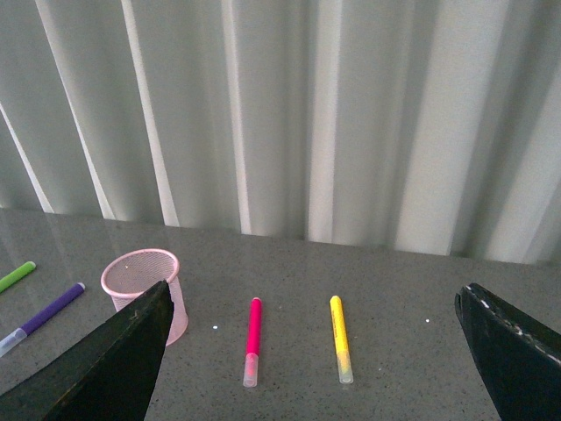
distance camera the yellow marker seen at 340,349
16.9 in from the camera.
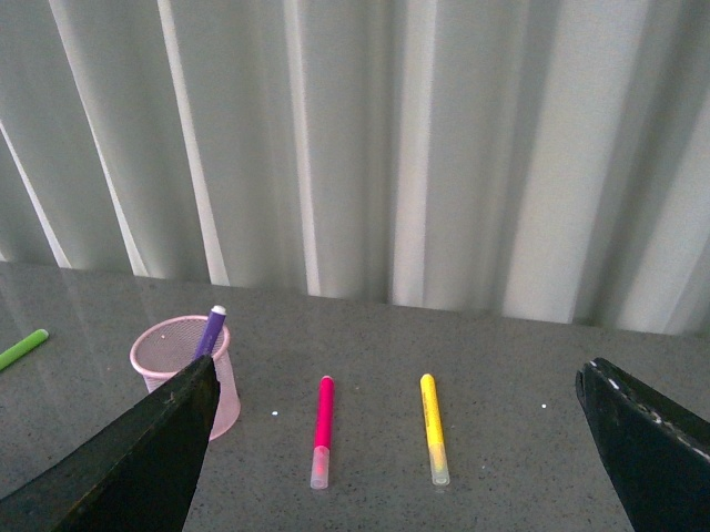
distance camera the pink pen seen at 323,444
16.8 in from the camera.
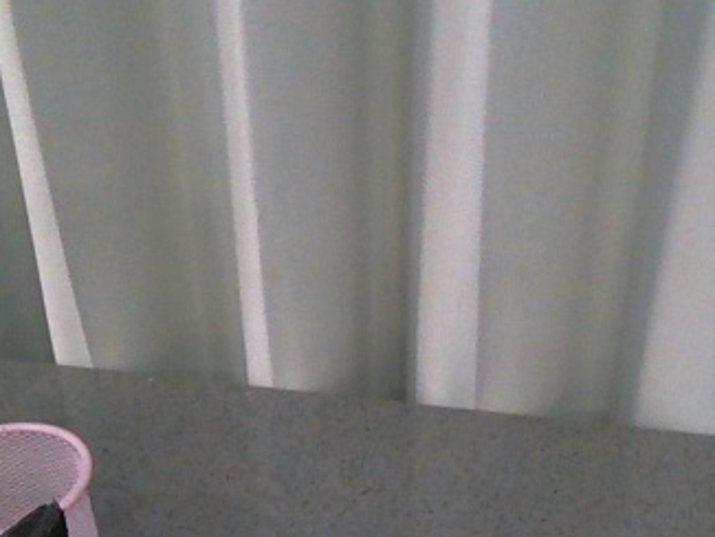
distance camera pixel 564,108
22.0 in from the camera.
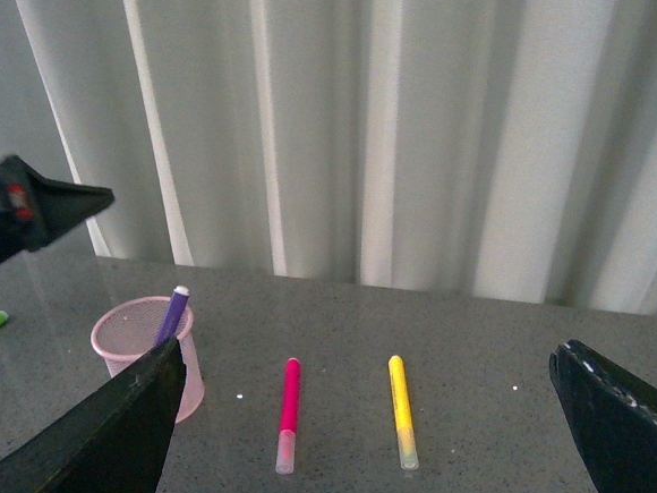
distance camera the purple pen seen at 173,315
15.5 in from the camera.
